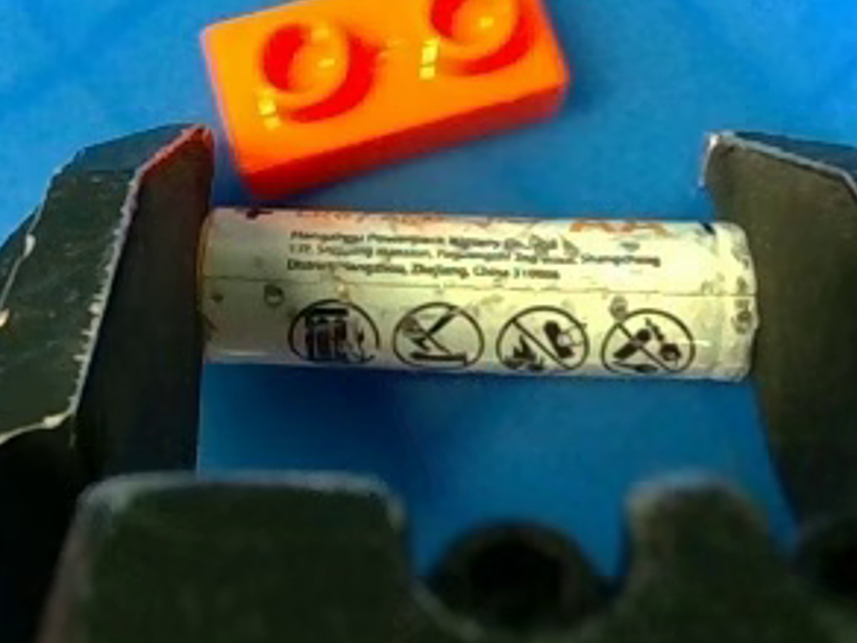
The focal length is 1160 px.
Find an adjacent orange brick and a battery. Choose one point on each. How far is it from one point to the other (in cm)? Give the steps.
Adjacent orange brick: pixel (385, 66), depth ≈ 10.6 cm
Battery: pixel (479, 295), depth ≈ 10.4 cm
Difference across the image ≈ 2.2 cm
Depth difference = 10.6 − 10.4 = 0.2 cm
Distance = √(difference across the image² + depth difference²) = √(2.2² + 0.2²) = 2.2 cm
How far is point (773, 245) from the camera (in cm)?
10.3
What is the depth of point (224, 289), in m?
0.107
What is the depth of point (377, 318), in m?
0.105
